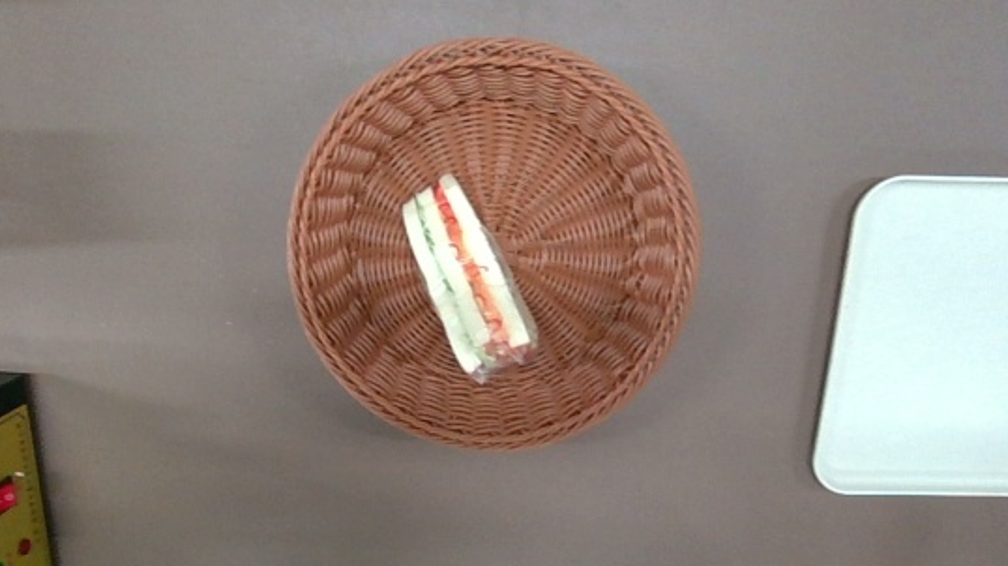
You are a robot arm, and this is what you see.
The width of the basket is 11.4 inches.
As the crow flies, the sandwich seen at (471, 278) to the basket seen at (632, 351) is 5.7 inches.
